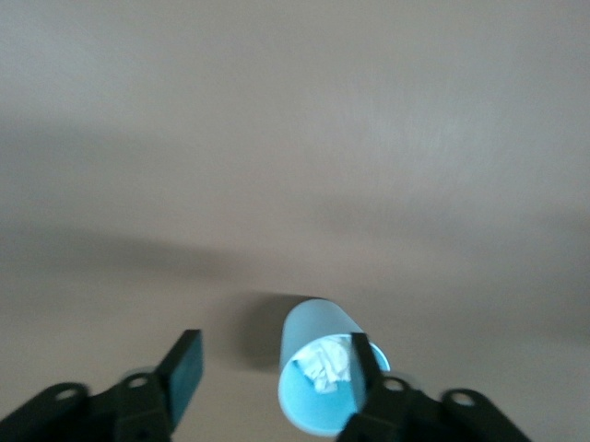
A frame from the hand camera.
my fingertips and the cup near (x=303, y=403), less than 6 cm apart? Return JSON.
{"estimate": false}
